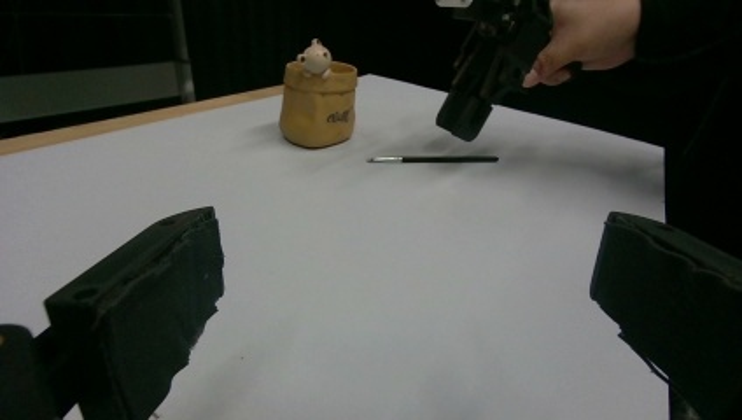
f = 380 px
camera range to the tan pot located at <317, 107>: 38.5cm.
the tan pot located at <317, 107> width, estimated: 7.6cm.
